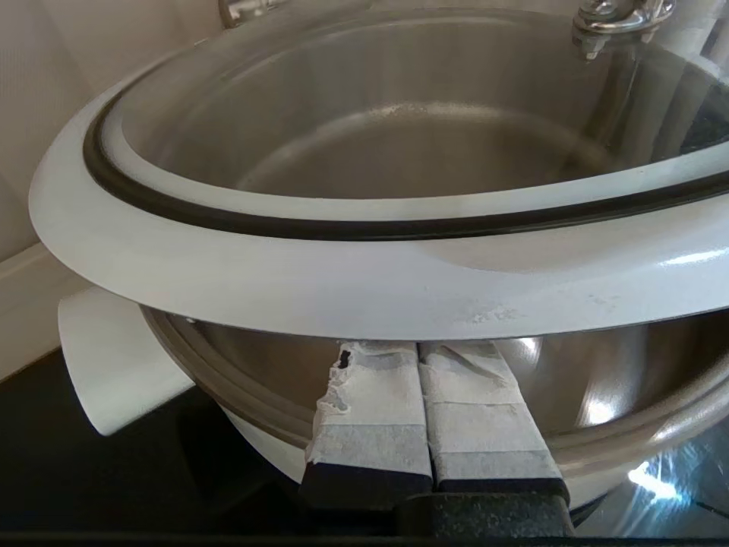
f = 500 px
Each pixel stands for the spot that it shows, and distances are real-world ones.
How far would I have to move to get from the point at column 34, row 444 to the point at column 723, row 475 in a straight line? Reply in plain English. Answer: About 38.4 centimetres.
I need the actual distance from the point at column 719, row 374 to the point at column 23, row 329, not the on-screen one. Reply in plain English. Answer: My estimate is 38.8 centimetres.
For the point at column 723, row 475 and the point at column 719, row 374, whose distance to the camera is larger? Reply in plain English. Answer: I think the point at column 723, row 475.
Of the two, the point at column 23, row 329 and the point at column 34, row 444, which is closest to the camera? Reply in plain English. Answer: The point at column 34, row 444, it seems.
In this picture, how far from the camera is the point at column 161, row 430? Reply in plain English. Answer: That's 28.5 centimetres.
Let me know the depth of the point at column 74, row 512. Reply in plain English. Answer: It's about 25.8 centimetres away.
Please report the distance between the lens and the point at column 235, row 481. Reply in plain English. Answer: The camera is 26.4 centimetres from the point at column 235, row 481.
